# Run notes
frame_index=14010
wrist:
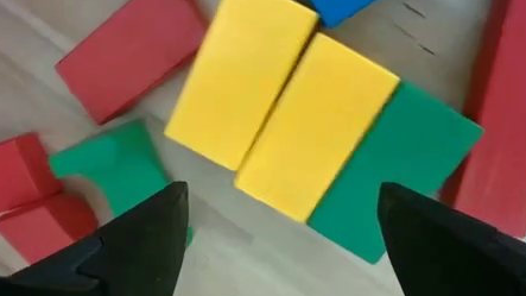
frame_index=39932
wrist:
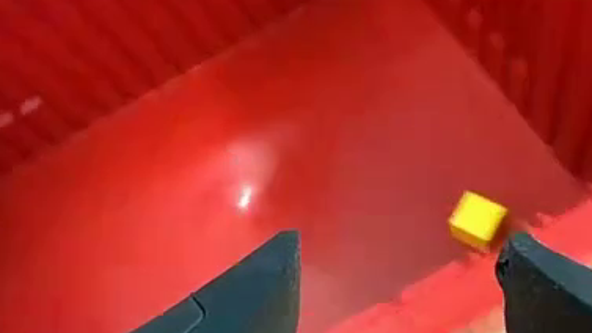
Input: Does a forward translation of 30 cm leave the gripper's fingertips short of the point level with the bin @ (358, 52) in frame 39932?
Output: Yep
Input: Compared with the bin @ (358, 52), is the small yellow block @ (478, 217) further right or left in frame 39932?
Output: right
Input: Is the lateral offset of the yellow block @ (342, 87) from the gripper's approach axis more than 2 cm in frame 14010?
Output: Yep
